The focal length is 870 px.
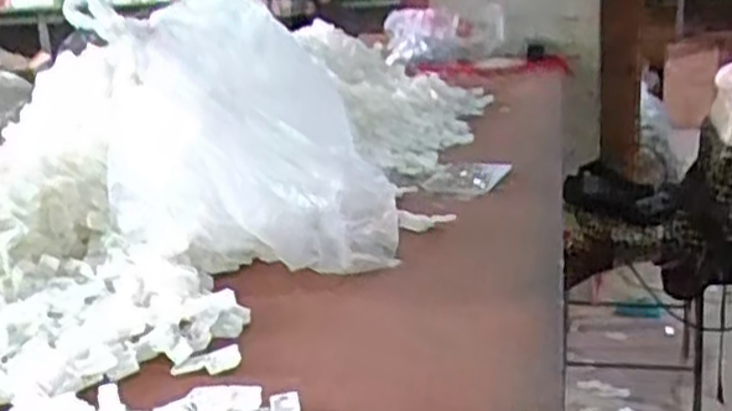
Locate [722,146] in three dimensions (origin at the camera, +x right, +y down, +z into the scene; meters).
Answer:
(0.817, -0.135, 1.977)

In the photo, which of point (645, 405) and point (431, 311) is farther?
point (645, 405)

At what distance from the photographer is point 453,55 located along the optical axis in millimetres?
2027

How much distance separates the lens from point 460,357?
724mm

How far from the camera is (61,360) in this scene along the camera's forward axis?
0.695 metres

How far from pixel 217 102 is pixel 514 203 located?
41.6cm

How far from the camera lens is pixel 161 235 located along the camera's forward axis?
884mm

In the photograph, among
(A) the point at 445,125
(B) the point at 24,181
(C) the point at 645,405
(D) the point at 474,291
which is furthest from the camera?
(C) the point at 645,405

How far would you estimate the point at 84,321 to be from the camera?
76.4cm

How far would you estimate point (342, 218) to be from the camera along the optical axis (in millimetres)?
863

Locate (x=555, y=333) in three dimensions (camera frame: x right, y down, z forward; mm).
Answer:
(156, 105, 712)

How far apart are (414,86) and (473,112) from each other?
114 mm

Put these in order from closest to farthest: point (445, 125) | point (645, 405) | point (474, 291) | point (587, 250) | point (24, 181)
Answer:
point (474, 291), point (24, 181), point (445, 125), point (587, 250), point (645, 405)

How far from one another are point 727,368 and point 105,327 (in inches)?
62.22

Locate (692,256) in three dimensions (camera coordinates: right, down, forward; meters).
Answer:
(0.709, 0.111, 1.875)

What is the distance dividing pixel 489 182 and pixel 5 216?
59.9 cm

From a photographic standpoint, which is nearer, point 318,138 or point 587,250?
point 318,138

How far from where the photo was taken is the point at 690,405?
6.657 feet

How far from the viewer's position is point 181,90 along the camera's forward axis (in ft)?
2.611

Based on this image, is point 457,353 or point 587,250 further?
point 587,250

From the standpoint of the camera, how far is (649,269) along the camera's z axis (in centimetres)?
192.5

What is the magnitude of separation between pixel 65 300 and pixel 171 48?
25.5 cm

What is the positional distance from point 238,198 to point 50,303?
0.649ft
